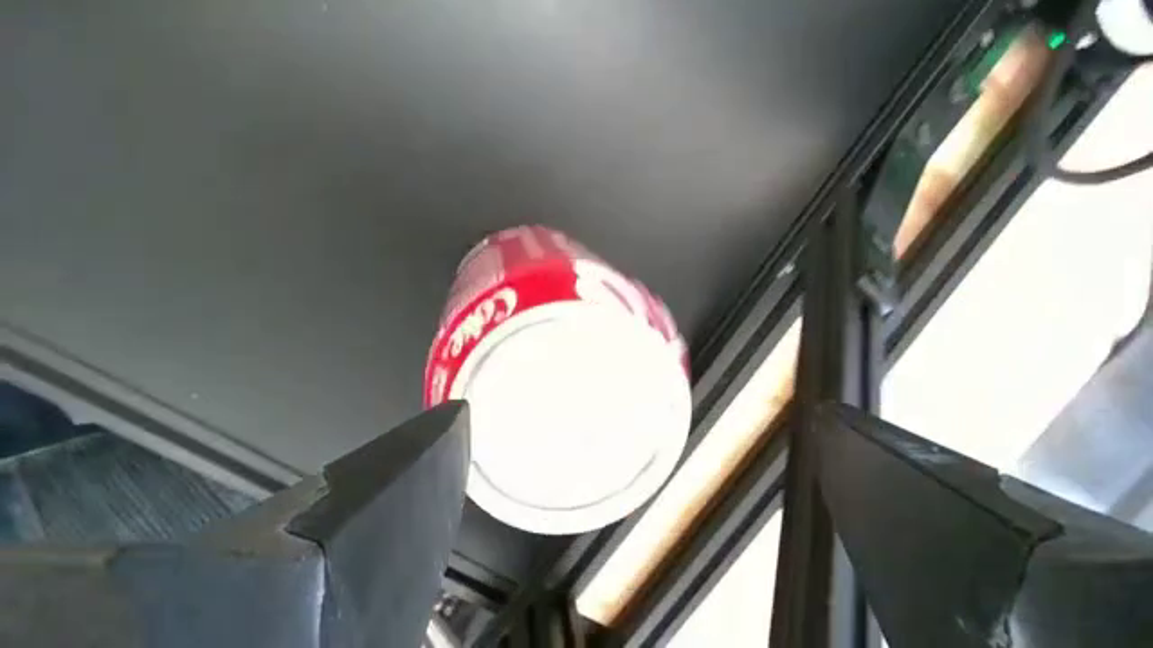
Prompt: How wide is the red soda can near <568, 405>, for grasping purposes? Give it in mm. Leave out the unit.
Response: 62

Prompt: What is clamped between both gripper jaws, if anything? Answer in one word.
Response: Nothing

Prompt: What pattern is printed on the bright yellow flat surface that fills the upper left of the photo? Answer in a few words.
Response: It's plain dark grey, not yellow

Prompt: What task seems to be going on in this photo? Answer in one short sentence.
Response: The gripper seems to be lining up to grasp a Coke can.

